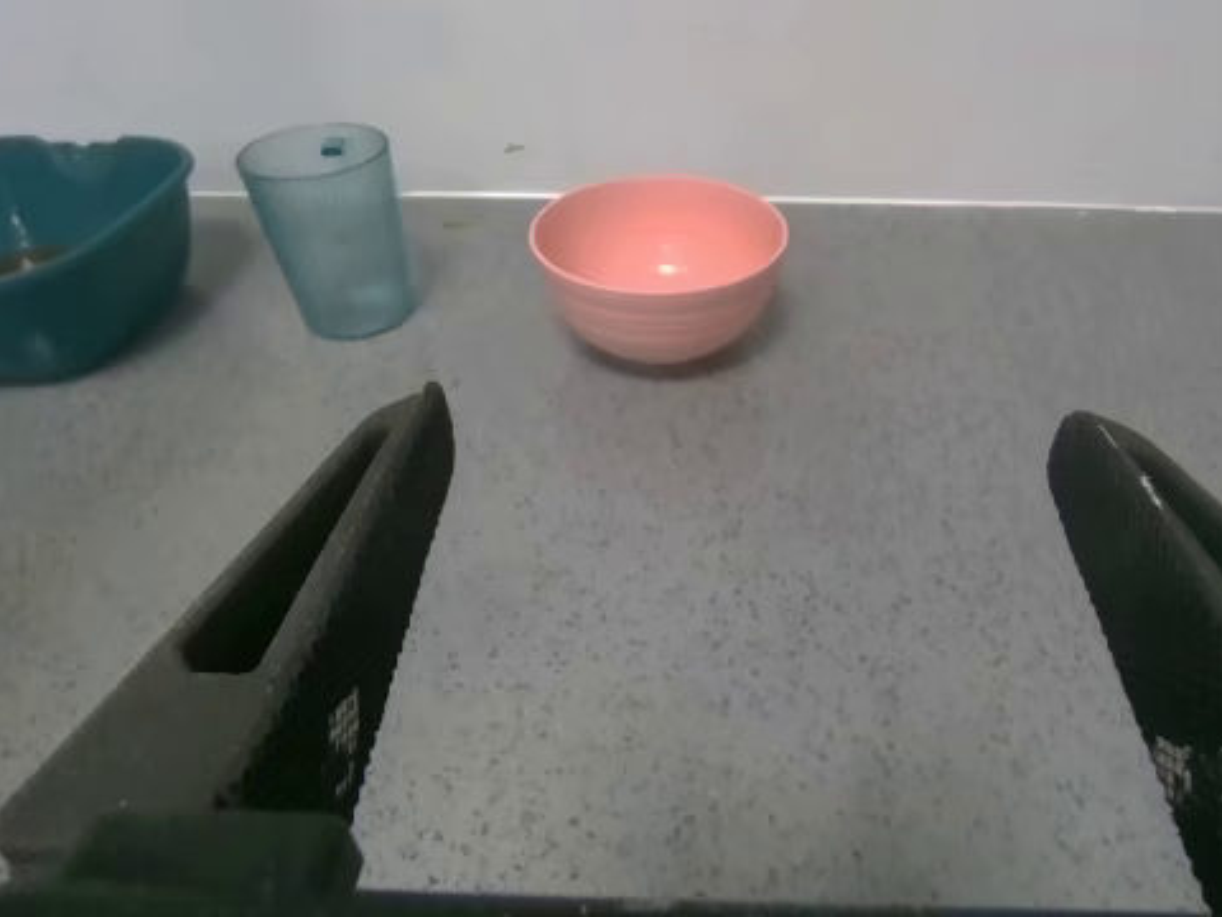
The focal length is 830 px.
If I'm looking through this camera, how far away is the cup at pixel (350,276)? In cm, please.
49

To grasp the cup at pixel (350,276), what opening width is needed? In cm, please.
7

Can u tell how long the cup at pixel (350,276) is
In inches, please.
5

